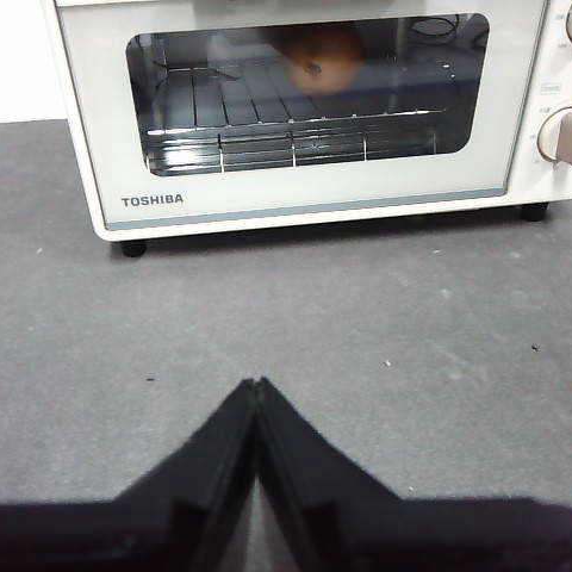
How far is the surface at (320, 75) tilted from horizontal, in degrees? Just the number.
87
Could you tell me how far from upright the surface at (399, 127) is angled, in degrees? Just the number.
0
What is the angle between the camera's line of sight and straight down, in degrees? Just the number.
56
